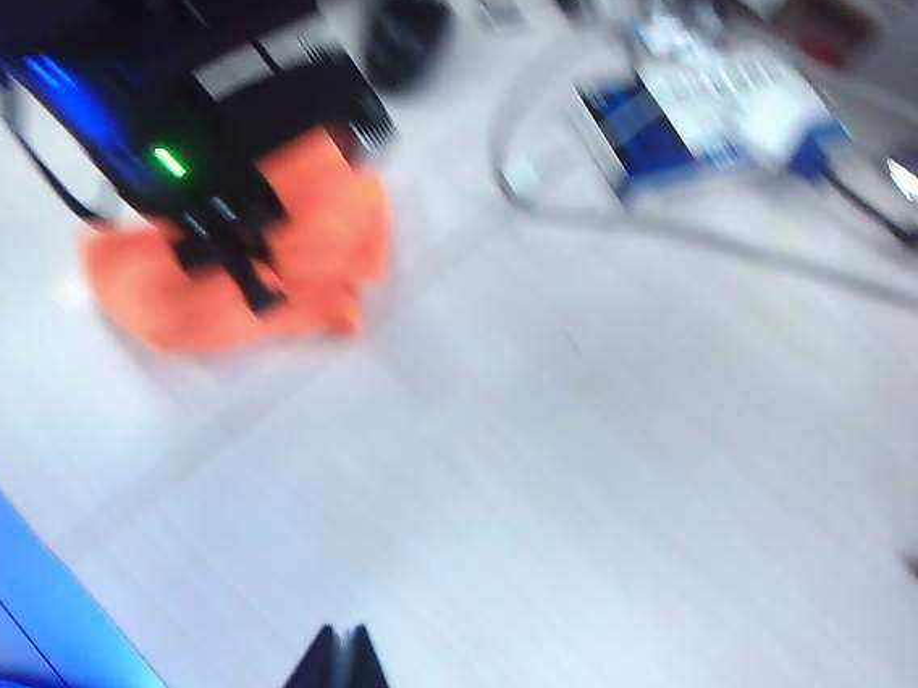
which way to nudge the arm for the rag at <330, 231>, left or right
left
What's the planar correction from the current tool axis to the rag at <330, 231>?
left: 0.041m, down: 0.072m
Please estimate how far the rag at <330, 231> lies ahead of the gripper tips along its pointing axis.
roughly 0.311m
